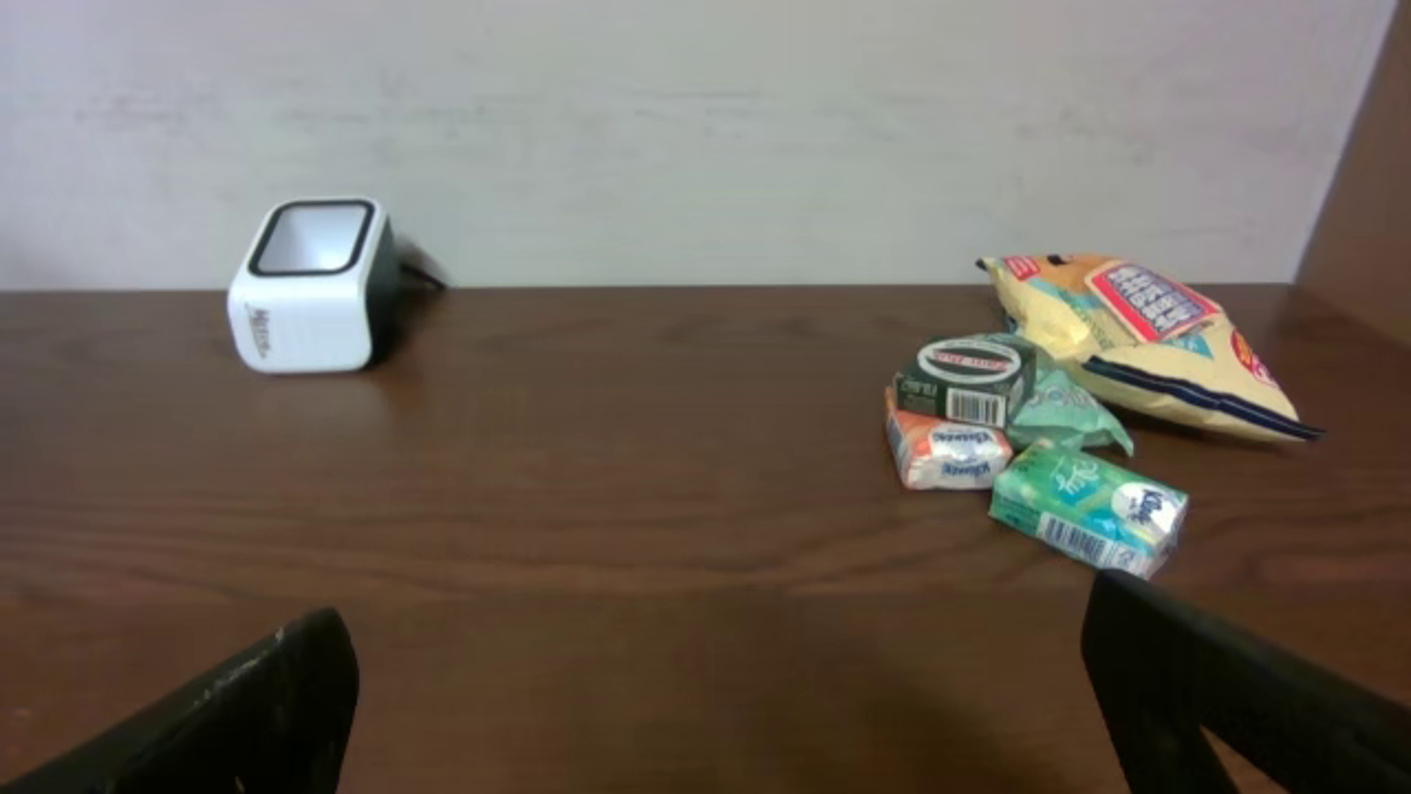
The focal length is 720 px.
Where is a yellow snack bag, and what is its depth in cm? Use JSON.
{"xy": [1202, 384], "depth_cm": 38.5}
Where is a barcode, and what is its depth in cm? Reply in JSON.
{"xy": [1065, 537], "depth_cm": 33.3}
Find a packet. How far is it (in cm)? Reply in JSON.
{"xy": [1105, 514], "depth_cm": 32.3}
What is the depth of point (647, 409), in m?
0.45
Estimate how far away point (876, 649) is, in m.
0.30
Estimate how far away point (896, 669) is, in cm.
28.7
